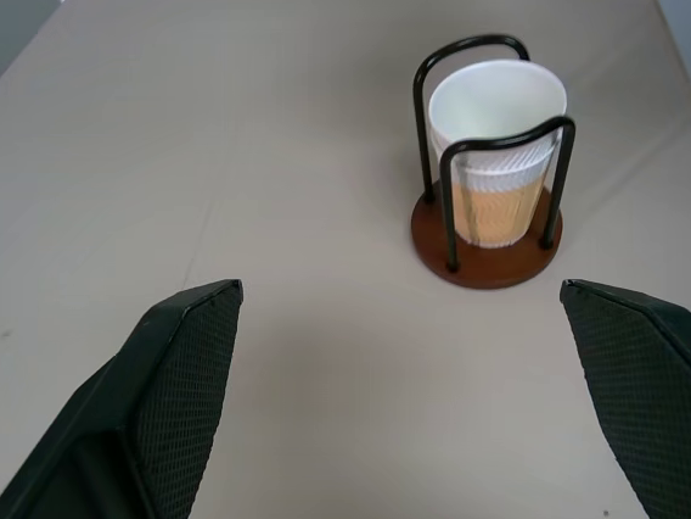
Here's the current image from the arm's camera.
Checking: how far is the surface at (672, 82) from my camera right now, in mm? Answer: Approx. 378 millimeters.
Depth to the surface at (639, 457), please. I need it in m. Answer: Approx. 0.08 meters.
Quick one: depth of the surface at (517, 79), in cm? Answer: Approx. 27 centimeters.
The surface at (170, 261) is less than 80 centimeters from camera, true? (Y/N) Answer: Y.
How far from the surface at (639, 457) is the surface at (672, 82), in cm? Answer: Approx. 41 centimeters.
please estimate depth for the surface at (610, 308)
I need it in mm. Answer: Approx. 86 millimeters.
